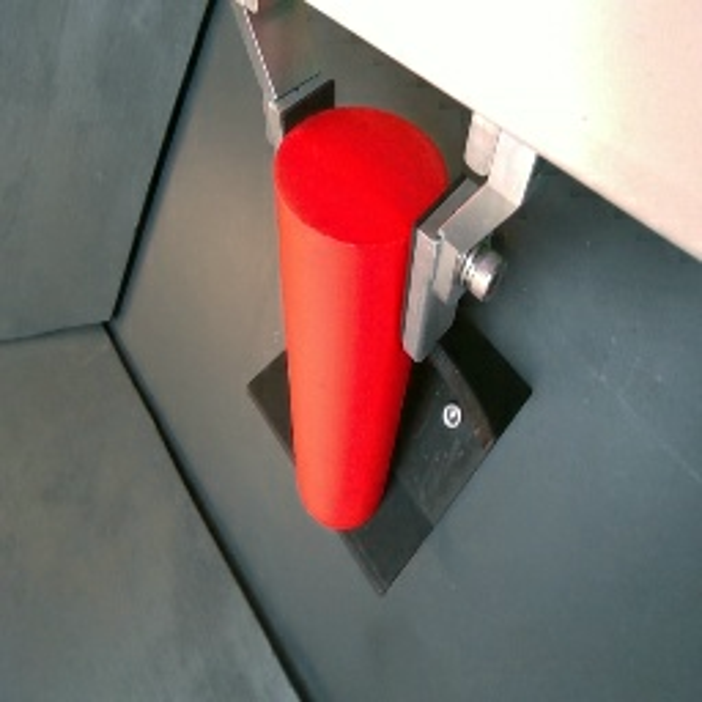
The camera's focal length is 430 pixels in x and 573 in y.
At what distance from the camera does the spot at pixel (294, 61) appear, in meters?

0.129 m

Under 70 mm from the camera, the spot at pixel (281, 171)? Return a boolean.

False

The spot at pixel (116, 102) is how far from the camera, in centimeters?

31.6 cm

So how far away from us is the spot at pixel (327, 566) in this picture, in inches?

11.3 in

